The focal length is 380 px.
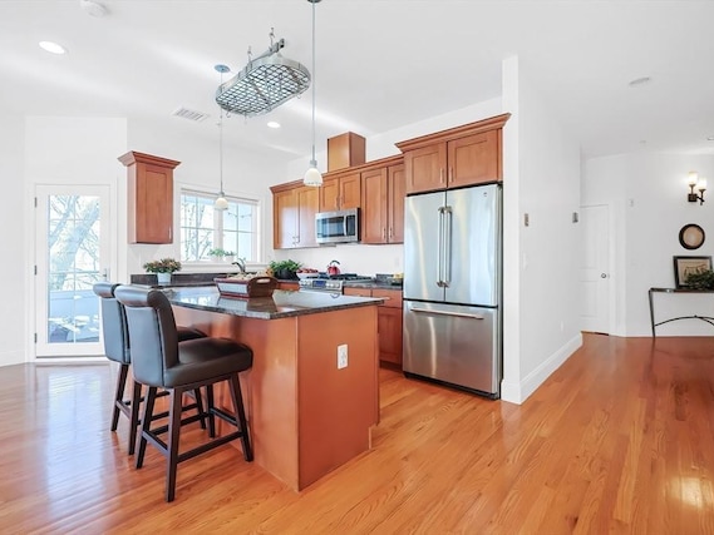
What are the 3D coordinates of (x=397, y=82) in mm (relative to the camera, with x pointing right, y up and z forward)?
(383, 1770, 3618)

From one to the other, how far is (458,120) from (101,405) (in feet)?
14.6

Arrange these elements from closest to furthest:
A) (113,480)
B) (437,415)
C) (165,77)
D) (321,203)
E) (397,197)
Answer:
1. (113,480)
2. (437,415)
3. (165,77)
4. (397,197)
5. (321,203)

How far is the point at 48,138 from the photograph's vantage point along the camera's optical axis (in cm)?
453

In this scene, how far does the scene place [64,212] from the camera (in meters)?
4.60

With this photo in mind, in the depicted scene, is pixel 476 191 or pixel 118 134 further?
pixel 118 134

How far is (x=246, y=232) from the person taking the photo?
589 cm

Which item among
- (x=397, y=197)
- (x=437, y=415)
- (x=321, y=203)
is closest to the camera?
(x=437, y=415)

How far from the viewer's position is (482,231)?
325 cm

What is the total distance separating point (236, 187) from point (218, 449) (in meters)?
4.10

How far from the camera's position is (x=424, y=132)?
4.59 meters

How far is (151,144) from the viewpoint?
15.6 feet

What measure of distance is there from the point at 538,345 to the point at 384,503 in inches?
95.7

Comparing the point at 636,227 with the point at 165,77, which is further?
the point at 636,227

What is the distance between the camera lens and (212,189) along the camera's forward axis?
537cm

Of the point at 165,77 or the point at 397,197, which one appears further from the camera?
the point at 397,197

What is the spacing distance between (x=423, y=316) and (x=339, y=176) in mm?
2367

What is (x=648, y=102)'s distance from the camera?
3991 millimetres

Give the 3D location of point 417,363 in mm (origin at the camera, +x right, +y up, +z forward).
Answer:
(589, -944, 3714)

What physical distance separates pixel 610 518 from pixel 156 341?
232 centimetres

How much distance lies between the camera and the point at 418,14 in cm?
261

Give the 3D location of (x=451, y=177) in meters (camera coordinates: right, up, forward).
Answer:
(0.86, 0.82, 3.47)

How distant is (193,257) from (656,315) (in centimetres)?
691
